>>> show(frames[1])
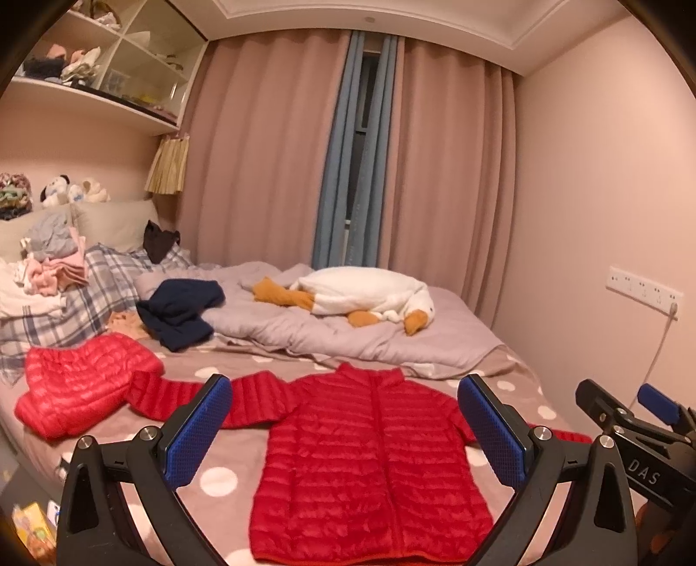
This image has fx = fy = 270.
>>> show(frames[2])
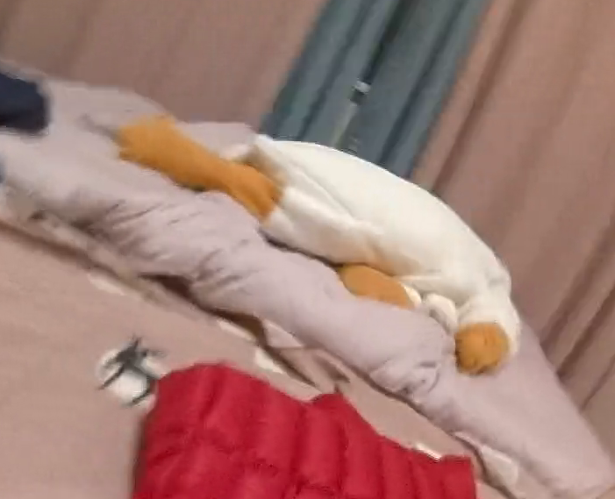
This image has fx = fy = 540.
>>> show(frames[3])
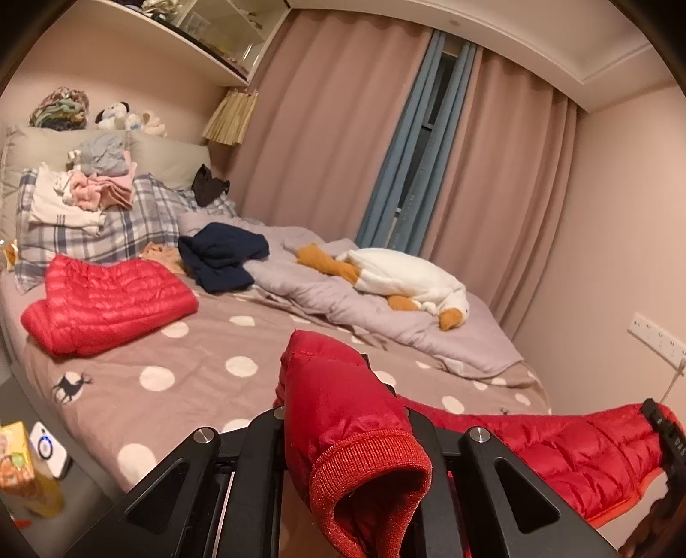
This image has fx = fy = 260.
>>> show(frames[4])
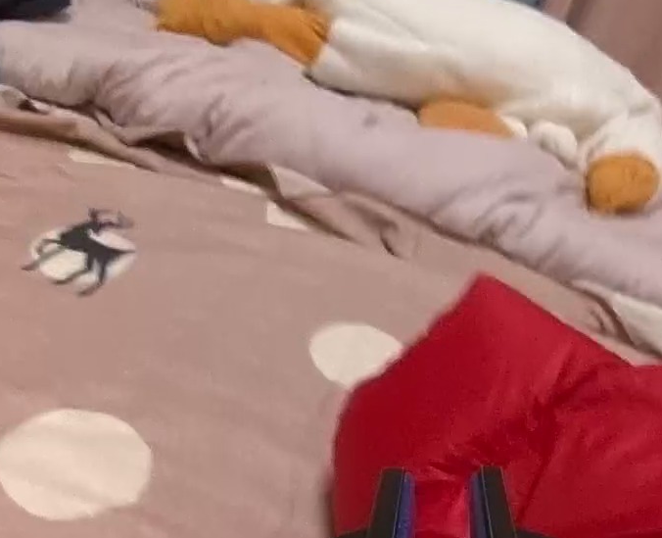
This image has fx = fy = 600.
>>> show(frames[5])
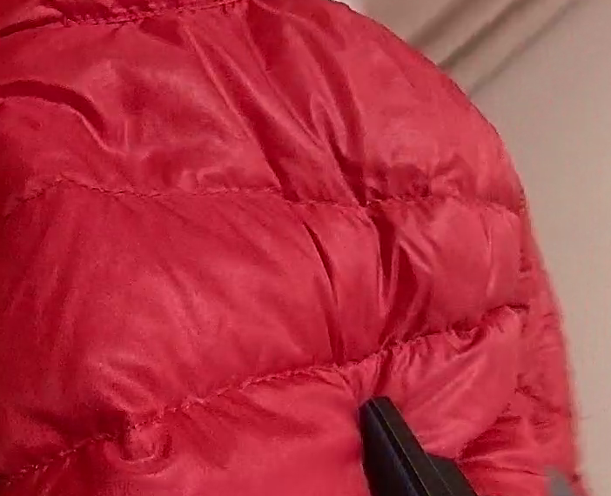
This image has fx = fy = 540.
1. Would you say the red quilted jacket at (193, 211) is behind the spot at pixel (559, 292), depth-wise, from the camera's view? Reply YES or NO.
NO
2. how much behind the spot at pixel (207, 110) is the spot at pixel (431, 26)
129.3 cm farther.
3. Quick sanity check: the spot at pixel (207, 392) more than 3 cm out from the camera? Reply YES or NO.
YES
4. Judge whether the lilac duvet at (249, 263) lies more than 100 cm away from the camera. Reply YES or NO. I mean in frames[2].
NO
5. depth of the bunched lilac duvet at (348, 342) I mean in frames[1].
Around 83.6 cm.
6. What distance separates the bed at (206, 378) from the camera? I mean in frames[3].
That's 44.9 cm.
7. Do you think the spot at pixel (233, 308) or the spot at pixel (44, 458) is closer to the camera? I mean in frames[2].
The spot at pixel (44, 458) is nearer the lens.
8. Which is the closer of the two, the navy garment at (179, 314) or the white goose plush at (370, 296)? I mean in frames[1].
It's the navy garment.
